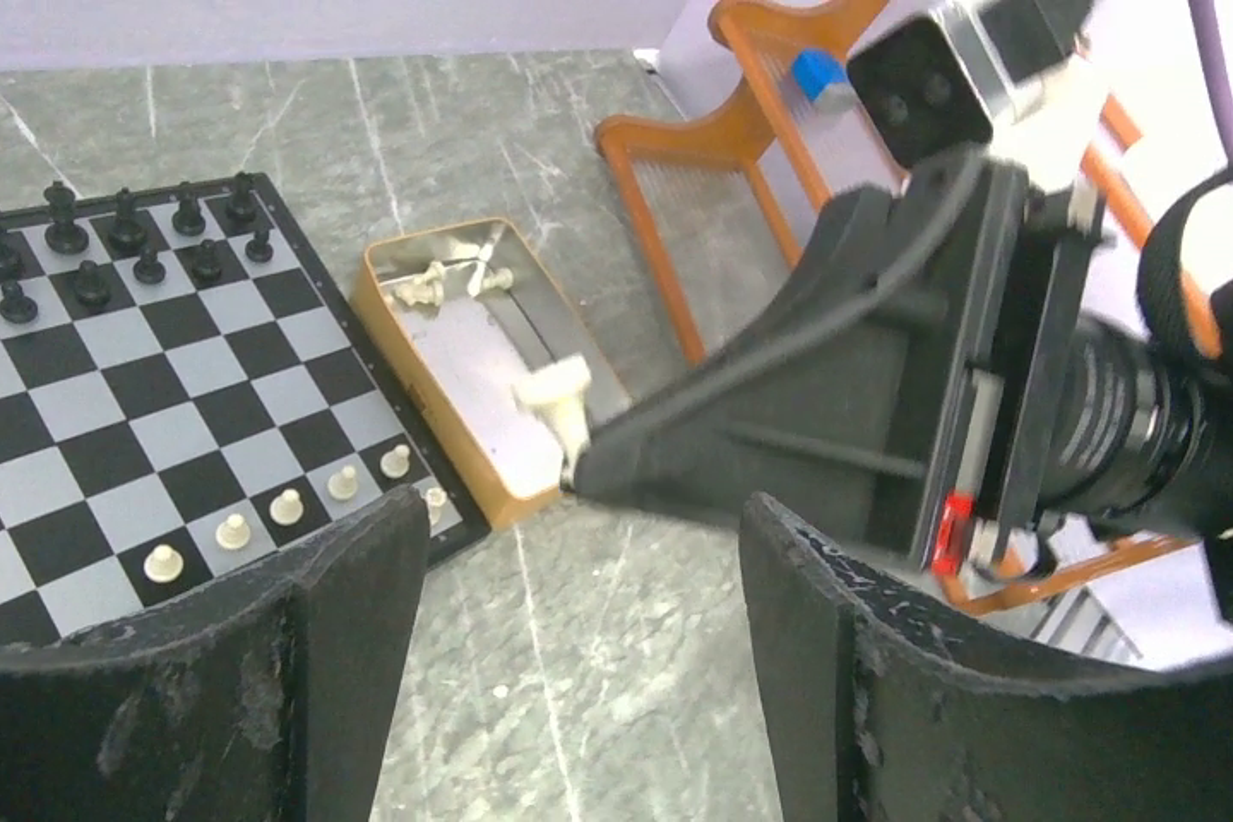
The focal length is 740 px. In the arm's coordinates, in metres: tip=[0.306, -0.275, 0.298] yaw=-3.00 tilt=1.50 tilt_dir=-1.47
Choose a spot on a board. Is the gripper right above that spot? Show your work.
Board: pixel (101, 427)
Going straight down, the gripper lands at: (340, 741)
Gap right in the image ≈ -0.148 m
Gap up in the image ≈ 0.131 m
Image right, in the arm's axes = (cos(yaw), sin(yaw)) = (cos(-3.00), sin(-3.00)) = (-0.990, -0.141)
Image up, in the arm's axes = (-sin(yaw), cos(yaw)) = (0.141, -0.990)
Move = gap right · image right + gap up · image up = -0.148 · (-0.990, -0.141) + 0.131 · (0.141, -0.990) = (0.165, -0.109) m
Goal = tip + move = (0.306, -0.275) + (0.165, -0.109) = (0.471, -0.384) m
Distance to move = √(0.165² + (-0.109)²) = 0.198 m
Lined up (within 0.02 m)? 0.198 ≥ 0.02, so no
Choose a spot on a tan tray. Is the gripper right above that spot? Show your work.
Tan tray: pixel (459, 350)
Going straight down, the gripper lands at: (340, 741)
Gap right in the image ≈ 0.026 m
Gap up in the image ≈ 0.253 m
Image right, in the arm's axes = (cos(yaw), sin(yaw)) = (cos(-3.00), sin(-3.00)) = (-0.990, -0.141)
Image up, in the arm's axes = (-sin(yaw), cos(yaw)) = (0.141, -0.990)
Move = gap right · image right + gap up · image up = 0.026 · (-0.990, -0.141) + 0.253 · (0.141, -0.990) = (0.010, -0.254) m
Goal = tip + move = (0.306, -0.275) + (0.010, -0.254) = (0.316, -0.529) m
Distance to move = √(0.010² + (-0.254)²) = 0.254 m
Lined up (within 0.02 m)? 0.254 ≥ 0.02, so no
